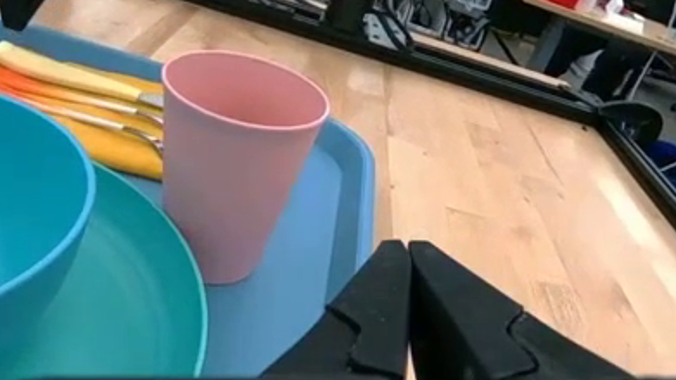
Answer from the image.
the table near (519,182) depth (from camera) ... 54 cm
d(point (199,126), point (289,311)) ... 12 cm
spatial distance point (63,88) to the table near (519,182) ... 40 cm
real distance point (132,318) to point (656,37) ... 239 cm
